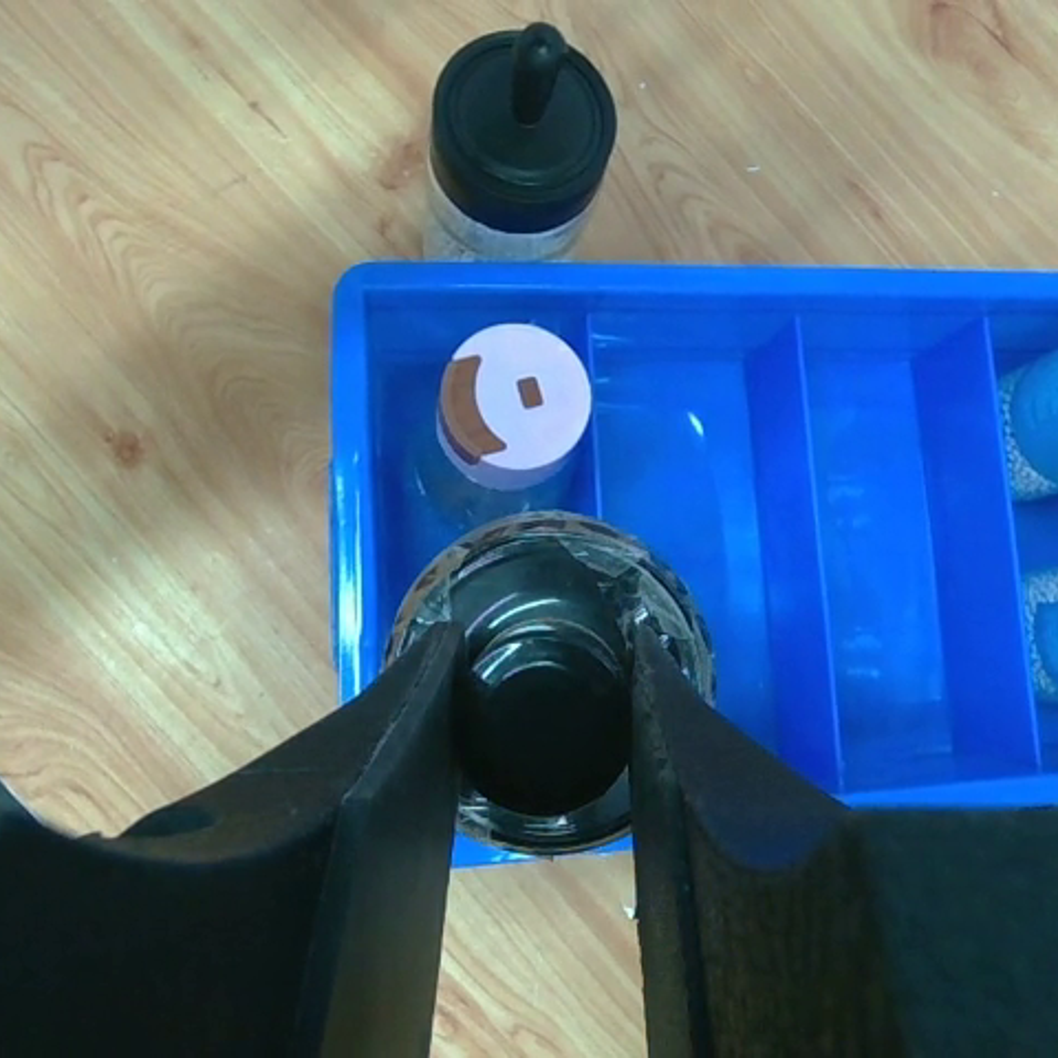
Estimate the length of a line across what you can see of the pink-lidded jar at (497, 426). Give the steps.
Real size ≈ 4.4 cm
Edge pixels: (435, 410), (576, 447)
Size in pixels = sqrt((576 - 435)^2 + (447 - 410)^2) = 146 px
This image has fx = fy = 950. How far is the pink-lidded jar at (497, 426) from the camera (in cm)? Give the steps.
Depth = focal length * real size / size in pixels = 950 * 4.4 / 146 = 28.6 cm
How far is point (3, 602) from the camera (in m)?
0.362
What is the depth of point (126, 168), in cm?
39.4
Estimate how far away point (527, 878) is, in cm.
38.2
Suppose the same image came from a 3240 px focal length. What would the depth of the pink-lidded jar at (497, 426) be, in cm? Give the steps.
Depth = focal length * real size / size in pixels = 3240 * 4.4 / 146 = 97.6 cm
